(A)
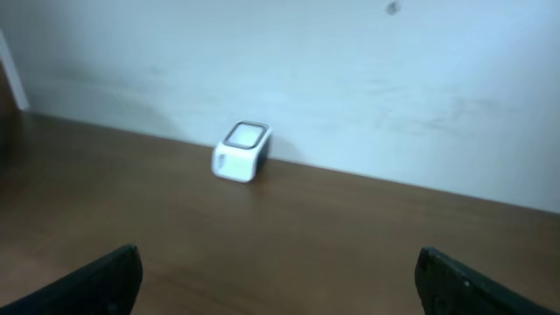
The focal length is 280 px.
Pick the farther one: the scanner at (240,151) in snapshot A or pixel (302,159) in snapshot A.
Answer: pixel (302,159) in snapshot A
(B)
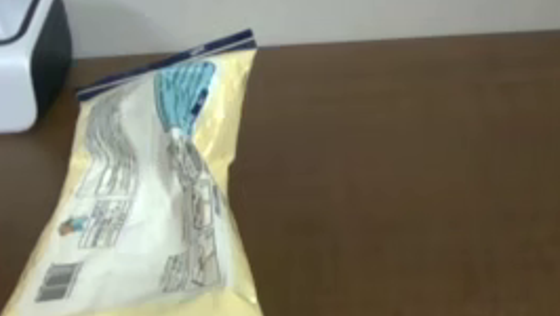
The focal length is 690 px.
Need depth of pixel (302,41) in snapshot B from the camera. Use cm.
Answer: 63.6 centimeters
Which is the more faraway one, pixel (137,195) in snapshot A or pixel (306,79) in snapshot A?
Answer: pixel (306,79) in snapshot A
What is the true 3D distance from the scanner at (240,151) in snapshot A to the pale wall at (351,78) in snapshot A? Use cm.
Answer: 26.7 centimeters
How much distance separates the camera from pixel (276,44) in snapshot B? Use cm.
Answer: 63.7 centimeters
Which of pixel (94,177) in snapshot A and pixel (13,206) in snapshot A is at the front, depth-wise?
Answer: pixel (13,206) in snapshot A
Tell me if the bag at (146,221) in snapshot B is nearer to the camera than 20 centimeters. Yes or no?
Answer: no
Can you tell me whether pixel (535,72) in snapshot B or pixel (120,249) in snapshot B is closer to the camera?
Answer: pixel (120,249) in snapshot B
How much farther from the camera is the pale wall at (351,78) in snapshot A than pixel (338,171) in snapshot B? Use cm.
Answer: 13.0 centimeters
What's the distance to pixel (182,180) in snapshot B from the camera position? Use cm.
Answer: 36.8 centimeters
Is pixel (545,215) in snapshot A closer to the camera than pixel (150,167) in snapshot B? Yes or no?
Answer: no
